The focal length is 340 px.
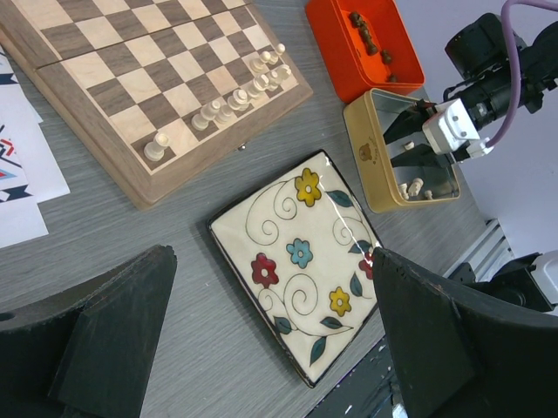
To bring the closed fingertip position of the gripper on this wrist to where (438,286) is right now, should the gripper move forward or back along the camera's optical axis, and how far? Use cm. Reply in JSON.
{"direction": "back", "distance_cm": 5.3}

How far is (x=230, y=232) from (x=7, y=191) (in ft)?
0.616

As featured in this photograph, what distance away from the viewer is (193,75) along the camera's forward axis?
365mm

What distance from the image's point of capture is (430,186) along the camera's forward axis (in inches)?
24.45

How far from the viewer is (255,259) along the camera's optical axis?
36.3 cm

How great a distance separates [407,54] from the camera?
63.0 centimetres

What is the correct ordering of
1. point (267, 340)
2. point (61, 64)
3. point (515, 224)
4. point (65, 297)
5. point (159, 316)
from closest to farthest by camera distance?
point (65, 297)
point (159, 316)
point (61, 64)
point (267, 340)
point (515, 224)

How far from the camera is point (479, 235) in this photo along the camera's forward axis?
0.704 meters

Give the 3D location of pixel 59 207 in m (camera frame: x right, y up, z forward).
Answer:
(-0.183, 0.003, 0.283)

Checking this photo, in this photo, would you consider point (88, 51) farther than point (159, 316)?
Yes

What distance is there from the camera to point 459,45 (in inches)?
17.05

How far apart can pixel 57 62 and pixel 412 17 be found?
28.46 inches

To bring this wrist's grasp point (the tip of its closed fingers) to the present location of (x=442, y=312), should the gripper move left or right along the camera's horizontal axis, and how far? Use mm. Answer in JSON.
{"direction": "right", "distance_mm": 45}

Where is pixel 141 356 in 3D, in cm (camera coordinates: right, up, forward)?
(-4.6, -4.9, 11.4)

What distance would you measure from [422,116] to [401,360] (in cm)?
38.1

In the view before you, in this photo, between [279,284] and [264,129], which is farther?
[264,129]

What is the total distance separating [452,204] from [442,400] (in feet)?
2.173

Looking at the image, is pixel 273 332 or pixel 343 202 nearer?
pixel 273 332

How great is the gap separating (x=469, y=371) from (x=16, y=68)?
37.8 cm

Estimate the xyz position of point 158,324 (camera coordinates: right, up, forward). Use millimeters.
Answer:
(-46, -43, 130)

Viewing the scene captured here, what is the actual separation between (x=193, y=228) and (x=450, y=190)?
1.517 ft

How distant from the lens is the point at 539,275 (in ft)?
1.456

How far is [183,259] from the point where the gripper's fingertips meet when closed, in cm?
20.6

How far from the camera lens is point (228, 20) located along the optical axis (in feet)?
1.367

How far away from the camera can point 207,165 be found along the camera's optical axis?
0.348 metres

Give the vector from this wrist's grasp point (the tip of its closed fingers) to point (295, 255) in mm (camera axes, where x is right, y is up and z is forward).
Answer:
(21, -34, 249)

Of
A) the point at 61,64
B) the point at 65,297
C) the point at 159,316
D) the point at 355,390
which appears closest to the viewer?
the point at 65,297
